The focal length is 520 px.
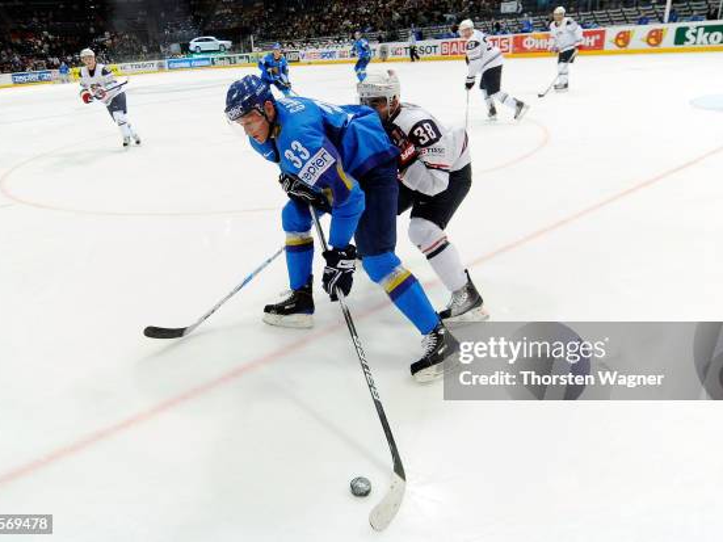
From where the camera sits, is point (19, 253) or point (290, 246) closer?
point (290, 246)

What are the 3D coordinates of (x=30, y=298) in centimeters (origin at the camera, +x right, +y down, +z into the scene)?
(-197, 16, 312)

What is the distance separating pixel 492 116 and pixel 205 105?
6.78 meters

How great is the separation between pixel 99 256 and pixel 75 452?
2.09 meters

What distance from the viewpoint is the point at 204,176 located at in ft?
18.6

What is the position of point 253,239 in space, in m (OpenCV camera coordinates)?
(-0.80, -0.24, 3.88)

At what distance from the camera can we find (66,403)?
7.22 ft

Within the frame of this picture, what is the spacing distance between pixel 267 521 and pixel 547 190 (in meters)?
3.77

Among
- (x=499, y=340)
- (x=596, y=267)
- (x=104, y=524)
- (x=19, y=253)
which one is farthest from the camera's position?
(x=19, y=253)

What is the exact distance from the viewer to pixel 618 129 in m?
6.41

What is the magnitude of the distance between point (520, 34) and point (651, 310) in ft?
53.9

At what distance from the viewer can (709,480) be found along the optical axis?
5.34 ft

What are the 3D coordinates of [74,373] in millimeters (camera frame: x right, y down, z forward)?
(-1322, 471, 2405)

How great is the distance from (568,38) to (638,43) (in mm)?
6632

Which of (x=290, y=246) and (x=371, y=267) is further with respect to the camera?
(x=290, y=246)

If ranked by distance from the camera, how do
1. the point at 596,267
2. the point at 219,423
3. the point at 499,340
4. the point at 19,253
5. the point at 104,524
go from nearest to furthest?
the point at 104,524 → the point at 219,423 → the point at 499,340 → the point at 596,267 → the point at 19,253

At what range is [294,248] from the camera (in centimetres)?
262

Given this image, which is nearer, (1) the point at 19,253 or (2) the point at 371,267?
(2) the point at 371,267

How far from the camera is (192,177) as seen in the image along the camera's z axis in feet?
18.5

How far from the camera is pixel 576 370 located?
86.7 inches

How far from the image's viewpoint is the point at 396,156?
2.19 meters

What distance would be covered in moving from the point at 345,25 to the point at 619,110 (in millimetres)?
22792

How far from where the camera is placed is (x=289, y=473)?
1.77 meters
